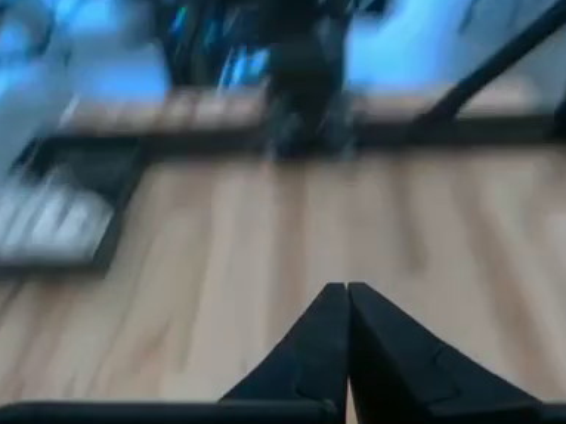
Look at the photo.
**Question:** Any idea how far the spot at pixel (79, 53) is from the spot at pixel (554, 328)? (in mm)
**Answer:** 3364

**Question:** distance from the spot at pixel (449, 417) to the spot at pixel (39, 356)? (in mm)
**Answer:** 503

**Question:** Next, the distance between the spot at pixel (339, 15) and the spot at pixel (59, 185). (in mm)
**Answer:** 415

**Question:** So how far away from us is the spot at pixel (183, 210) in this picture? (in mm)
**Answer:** 613

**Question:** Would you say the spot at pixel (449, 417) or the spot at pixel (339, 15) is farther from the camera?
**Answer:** spot at pixel (339, 15)

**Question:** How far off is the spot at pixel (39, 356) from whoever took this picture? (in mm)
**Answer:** 471

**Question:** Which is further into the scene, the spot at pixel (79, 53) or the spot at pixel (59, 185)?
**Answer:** spot at pixel (79, 53)

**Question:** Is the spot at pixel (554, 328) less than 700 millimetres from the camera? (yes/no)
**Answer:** yes

